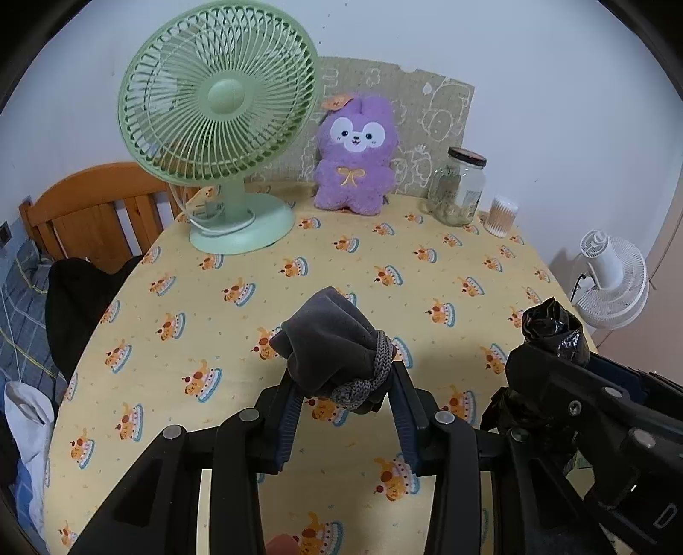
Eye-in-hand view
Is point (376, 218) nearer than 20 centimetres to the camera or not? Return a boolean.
false
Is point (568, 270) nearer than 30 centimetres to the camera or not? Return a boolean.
false
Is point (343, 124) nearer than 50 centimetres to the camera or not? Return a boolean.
true
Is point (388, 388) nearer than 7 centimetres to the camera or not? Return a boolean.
false
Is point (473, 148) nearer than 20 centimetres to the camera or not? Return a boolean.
false
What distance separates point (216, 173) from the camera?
9.3 inches
